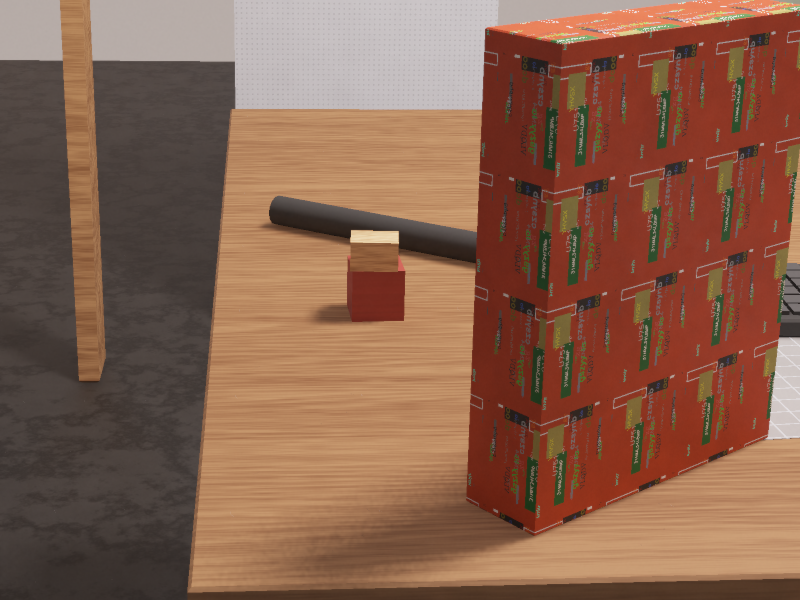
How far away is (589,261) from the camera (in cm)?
77.3

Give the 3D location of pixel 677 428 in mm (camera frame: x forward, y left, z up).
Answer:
(863, -155, -72)

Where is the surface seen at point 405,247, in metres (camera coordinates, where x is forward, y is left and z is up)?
(1.257, -0.004, 0.043)

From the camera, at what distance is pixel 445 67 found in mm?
2776

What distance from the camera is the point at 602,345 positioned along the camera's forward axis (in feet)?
2.62

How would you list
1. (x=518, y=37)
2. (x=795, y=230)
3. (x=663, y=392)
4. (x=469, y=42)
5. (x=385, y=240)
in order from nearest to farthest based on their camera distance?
(x=518, y=37) → (x=663, y=392) → (x=385, y=240) → (x=795, y=230) → (x=469, y=42)

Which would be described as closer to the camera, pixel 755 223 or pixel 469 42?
pixel 755 223

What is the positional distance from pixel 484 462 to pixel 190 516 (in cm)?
144.5

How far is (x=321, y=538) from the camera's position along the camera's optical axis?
79.8cm

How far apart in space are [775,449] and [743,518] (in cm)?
9.7

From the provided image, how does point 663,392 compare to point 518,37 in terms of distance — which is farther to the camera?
point 663,392

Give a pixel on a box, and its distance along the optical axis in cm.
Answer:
(628, 249), 79.1 cm

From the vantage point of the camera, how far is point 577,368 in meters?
0.79

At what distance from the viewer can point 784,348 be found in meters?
1.07

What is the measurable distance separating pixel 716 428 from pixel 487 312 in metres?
0.18

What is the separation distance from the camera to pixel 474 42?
2766mm

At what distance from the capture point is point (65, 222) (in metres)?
3.57

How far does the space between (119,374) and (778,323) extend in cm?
194.1
